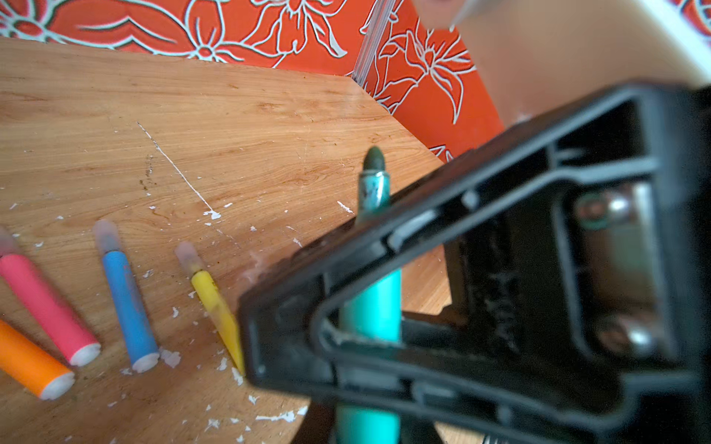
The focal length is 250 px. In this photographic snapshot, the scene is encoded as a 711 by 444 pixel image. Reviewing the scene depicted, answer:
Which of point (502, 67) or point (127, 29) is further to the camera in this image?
point (127, 29)

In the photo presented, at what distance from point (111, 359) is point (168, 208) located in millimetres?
141

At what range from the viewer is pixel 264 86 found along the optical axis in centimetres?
52.6

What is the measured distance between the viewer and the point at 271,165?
0.380 meters

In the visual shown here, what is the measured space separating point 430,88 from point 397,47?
16.1 cm

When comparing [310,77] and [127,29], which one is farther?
[310,77]

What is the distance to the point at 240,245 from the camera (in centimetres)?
27.7

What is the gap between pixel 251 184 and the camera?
1.118ft

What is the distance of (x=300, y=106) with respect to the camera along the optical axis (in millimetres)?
534

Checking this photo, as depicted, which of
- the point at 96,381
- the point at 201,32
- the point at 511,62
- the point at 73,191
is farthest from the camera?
the point at 201,32

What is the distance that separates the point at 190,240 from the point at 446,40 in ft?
2.341

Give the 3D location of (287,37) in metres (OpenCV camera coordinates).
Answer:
(-0.181, -0.404, 0.611)

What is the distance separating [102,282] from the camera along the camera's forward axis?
8.13 inches

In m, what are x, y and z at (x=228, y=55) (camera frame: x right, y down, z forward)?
(-0.295, -0.328, 0.551)

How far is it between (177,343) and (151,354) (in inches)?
0.82

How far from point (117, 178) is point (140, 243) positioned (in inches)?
3.43

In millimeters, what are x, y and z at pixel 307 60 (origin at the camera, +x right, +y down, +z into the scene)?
(-150, -394, 685)

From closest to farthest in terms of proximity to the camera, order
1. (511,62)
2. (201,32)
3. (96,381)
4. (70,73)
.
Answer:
(511,62)
(96,381)
(70,73)
(201,32)

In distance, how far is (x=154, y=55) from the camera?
0.440 meters

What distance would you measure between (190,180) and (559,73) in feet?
1.160

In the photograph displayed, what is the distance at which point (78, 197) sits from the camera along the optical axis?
0.792 ft

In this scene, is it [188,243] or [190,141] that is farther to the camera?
[190,141]

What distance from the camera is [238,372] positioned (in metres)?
0.205
